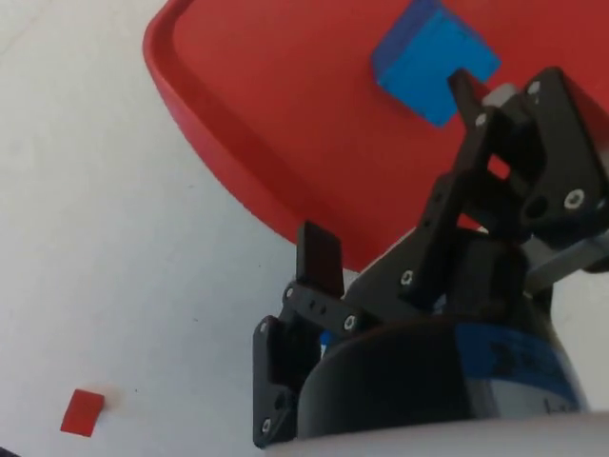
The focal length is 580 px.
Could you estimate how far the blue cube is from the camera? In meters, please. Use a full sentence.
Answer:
The estimated depth of the blue cube from the camera is 0.321 metres.
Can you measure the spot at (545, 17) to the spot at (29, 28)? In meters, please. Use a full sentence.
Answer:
The segment joining the spot at (545, 17) and the spot at (29, 28) has a length of 0.318 metres.
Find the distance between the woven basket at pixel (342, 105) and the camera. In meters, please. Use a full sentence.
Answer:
I'd need a view that shows the woven basket, and this one doesn't.
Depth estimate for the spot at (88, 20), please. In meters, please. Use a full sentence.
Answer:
From where the picture was taken, the spot at (88, 20) is about 0.360 metres away.
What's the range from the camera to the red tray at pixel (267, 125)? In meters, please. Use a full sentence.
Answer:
The red tray at pixel (267, 125) sits 0.398 metres from the camera.
